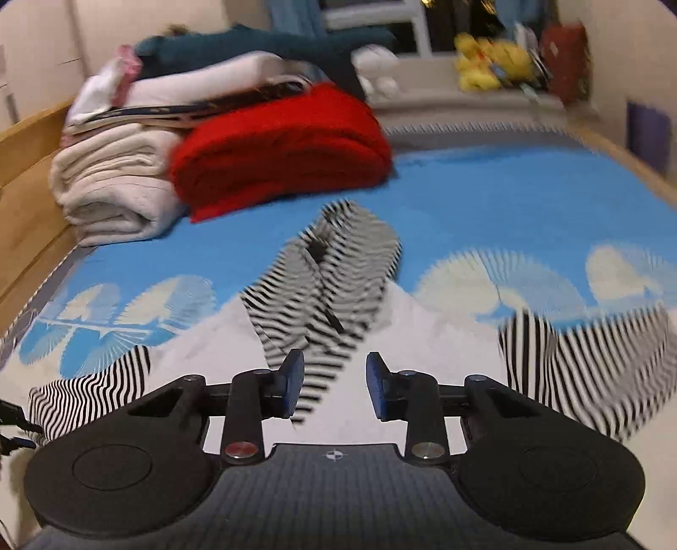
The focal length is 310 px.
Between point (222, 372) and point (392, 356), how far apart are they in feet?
0.750

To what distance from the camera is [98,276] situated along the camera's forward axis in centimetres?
73.9

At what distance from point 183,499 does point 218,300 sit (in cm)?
53.6

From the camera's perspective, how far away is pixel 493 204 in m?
0.602

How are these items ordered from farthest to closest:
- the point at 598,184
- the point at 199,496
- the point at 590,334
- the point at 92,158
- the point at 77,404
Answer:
1. the point at 92,158
2. the point at 598,184
3. the point at 77,404
4. the point at 590,334
5. the point at 199,496

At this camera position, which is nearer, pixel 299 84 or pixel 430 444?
pixel 430 444

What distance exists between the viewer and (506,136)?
2.956 ft

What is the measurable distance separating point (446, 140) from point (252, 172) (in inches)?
25.23

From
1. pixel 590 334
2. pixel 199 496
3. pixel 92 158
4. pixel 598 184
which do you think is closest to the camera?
pixel 199 496

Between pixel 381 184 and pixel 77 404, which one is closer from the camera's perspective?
pixel 77 404

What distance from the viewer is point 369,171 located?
72.8 centimetres

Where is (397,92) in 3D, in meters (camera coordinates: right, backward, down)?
(0.228, -1.021, -0.737)

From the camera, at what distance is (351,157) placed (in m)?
0.696

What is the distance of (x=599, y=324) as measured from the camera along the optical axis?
325 millimetres

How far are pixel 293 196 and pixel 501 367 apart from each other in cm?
67.7

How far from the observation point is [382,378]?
0.345ft

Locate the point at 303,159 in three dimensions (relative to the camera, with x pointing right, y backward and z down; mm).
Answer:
(-82, -707, -301)

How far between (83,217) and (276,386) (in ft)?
3.929

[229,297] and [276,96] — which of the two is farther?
[276,96]

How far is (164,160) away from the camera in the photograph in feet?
2.535

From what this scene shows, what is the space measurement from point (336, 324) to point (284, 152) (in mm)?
467

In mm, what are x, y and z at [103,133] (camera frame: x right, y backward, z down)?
(-752, -716, -492)

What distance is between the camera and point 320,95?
72.7cm
